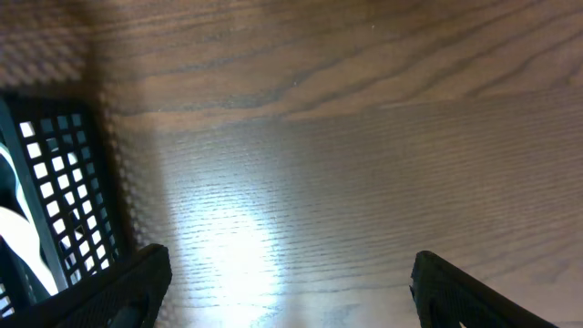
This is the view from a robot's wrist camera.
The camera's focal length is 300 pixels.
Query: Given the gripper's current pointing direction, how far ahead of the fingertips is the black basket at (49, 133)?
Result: Around 3.9 in
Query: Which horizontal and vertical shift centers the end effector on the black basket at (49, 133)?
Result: 5.8 in to the left / 0.5 in up
